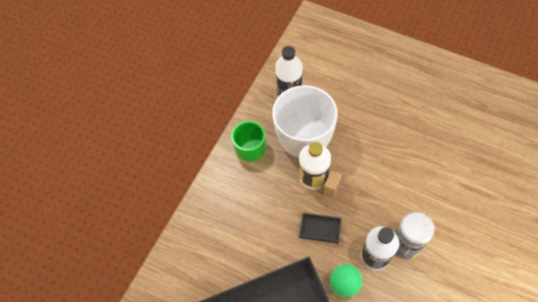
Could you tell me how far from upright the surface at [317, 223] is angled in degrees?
90
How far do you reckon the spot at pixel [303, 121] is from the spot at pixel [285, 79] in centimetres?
13
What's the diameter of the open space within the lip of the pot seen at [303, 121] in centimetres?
14
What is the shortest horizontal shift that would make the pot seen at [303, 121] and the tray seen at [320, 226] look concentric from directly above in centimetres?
24
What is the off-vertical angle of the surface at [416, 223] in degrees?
90
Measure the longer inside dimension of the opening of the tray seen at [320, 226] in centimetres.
8
